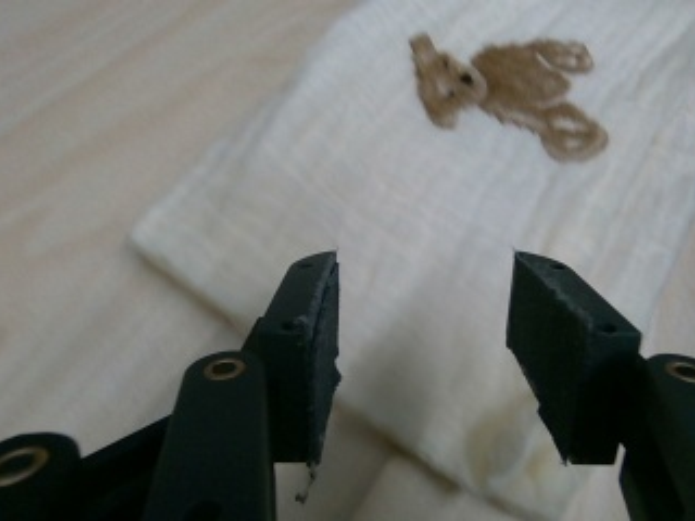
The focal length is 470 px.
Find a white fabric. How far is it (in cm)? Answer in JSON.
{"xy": [342, 176], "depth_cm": 16.4}
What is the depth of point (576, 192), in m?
0.17
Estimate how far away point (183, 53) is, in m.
0.18
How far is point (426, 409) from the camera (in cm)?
13.6
